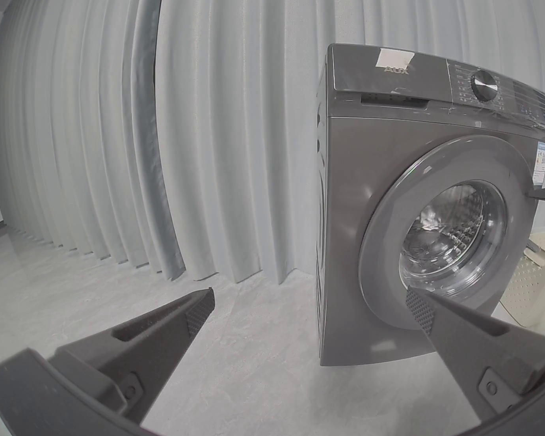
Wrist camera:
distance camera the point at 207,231 0.971 m
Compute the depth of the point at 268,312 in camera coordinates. 0.833 m
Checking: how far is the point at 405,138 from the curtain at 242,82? 0.659 m
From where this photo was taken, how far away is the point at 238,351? 0.673 m
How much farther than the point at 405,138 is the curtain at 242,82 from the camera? 0.409 m
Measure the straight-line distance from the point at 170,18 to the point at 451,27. 1.149 m
